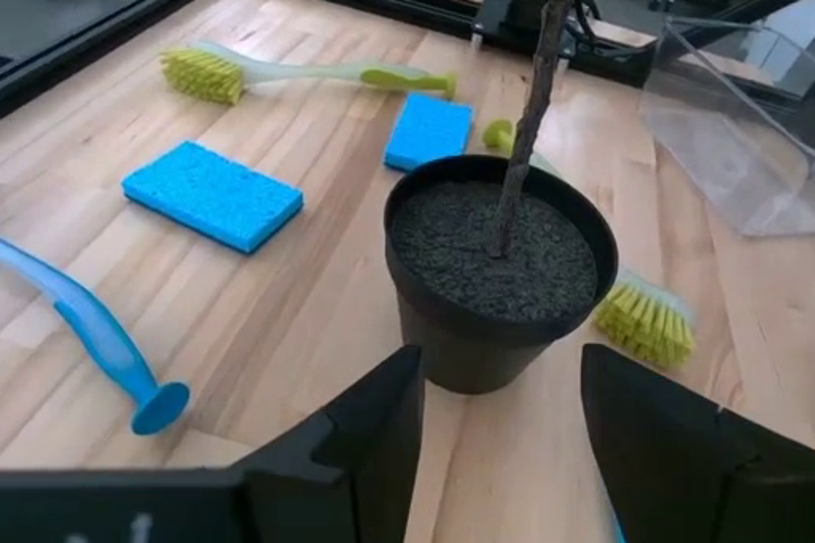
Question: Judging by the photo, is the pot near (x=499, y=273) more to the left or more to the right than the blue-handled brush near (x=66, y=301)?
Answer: right

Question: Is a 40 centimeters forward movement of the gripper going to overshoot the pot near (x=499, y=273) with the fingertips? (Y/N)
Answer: Y

